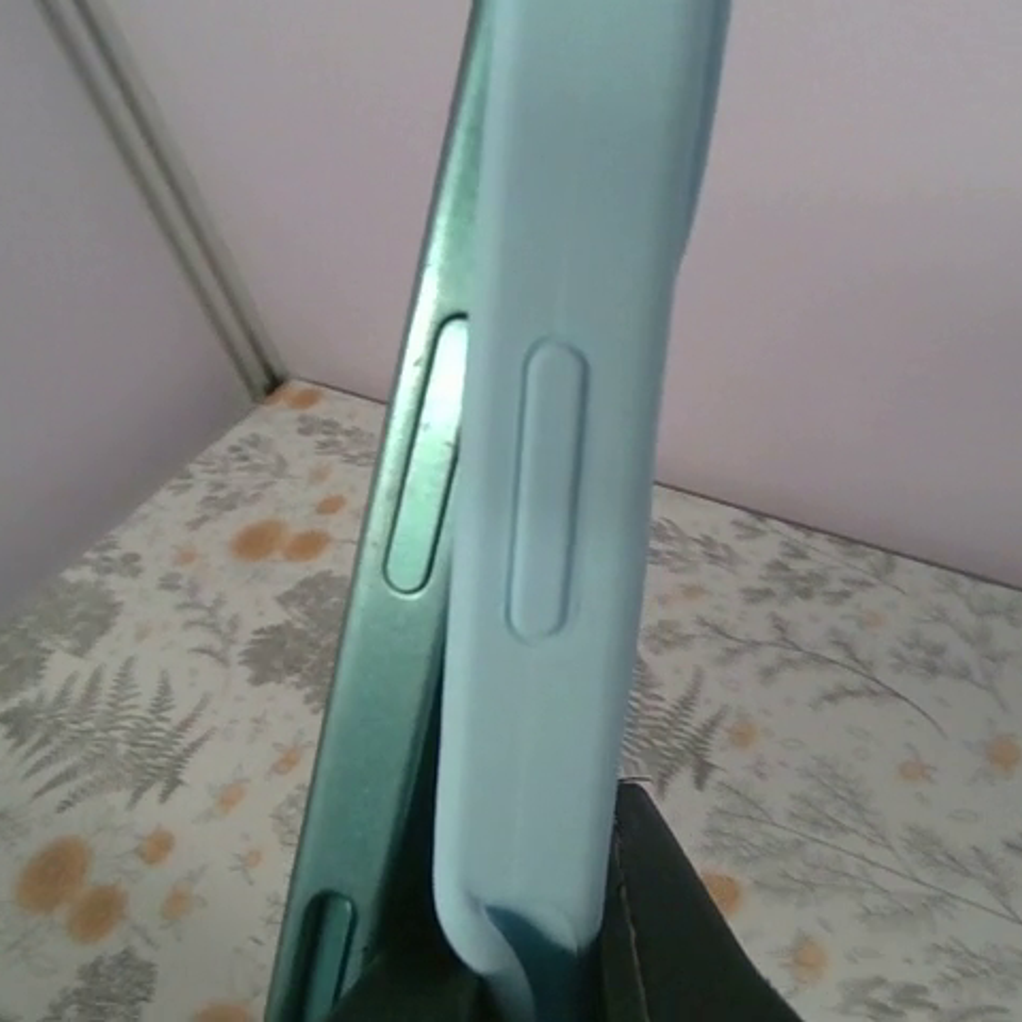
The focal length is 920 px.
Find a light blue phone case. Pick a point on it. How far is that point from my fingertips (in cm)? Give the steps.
Where the fingertips would meet: pixel (561, 844), depth ≈ 9.5 cm
Light blue phone case: pixel (603, 69), depth ≈ 4.7 cm
Ahead = object depth - fingertip depth = 4.7 - 9.5 = -4.8 cm
Right of the fingertips ≈ 0.1 cm
Down from the fingertips ≈ -5.7 cm
Distance = √(ahead² + right² + down²) = √((-4.8)² + 0.1² + (-5.7)²) = 7.5 cm
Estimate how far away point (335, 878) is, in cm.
6.5
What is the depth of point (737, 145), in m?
0.404
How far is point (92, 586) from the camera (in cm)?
63.2
